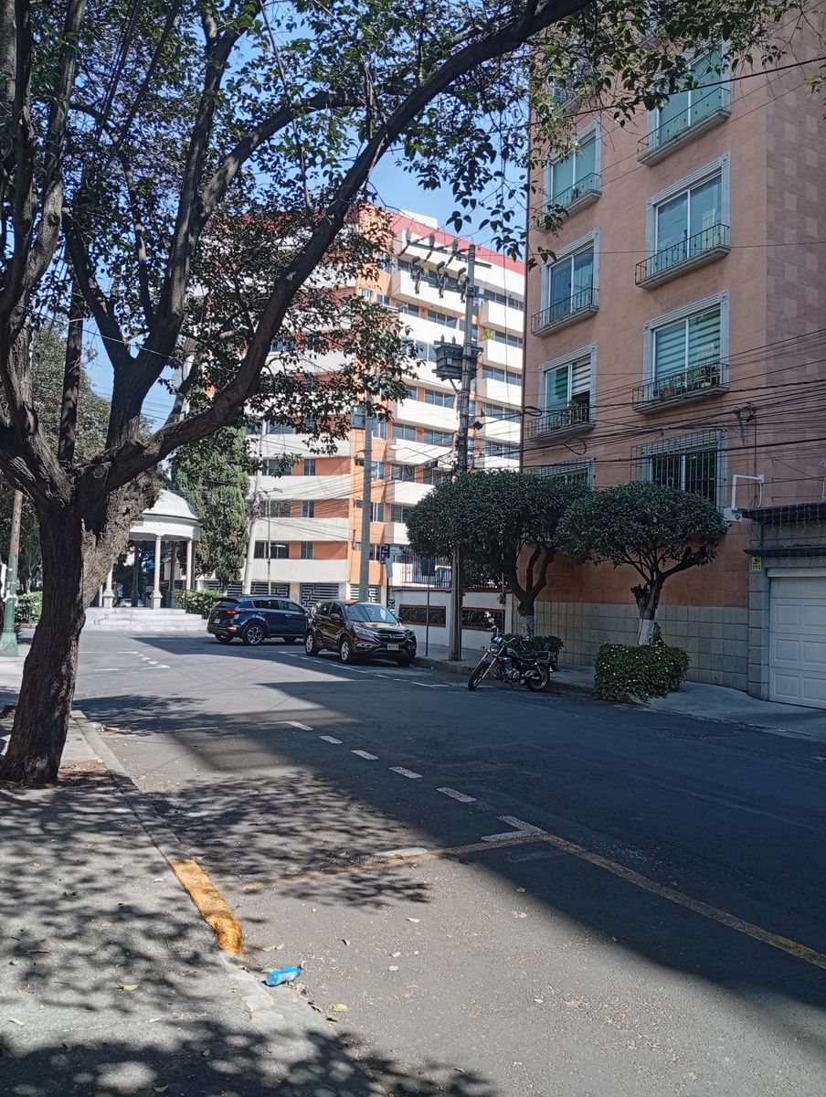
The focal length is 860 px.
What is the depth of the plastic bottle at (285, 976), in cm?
355.0
